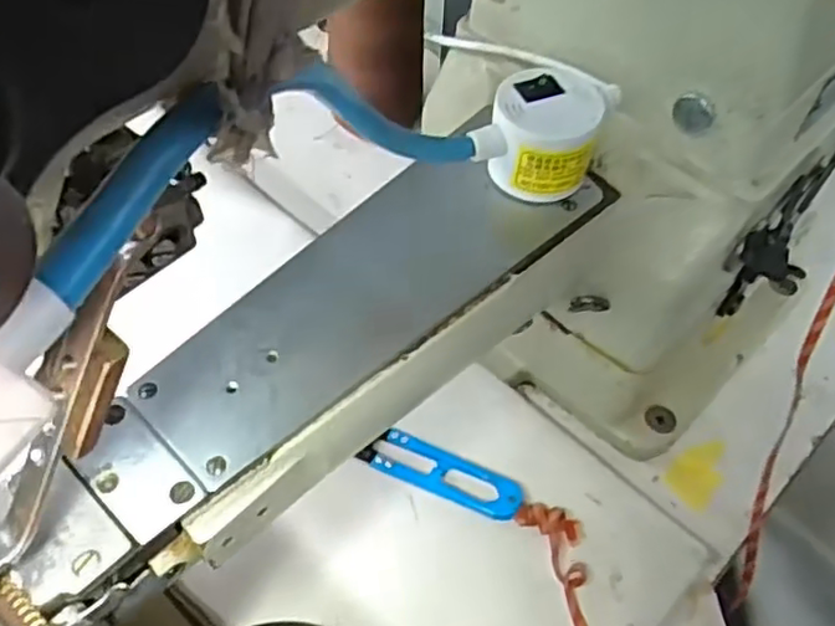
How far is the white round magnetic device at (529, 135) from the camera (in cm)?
26.5
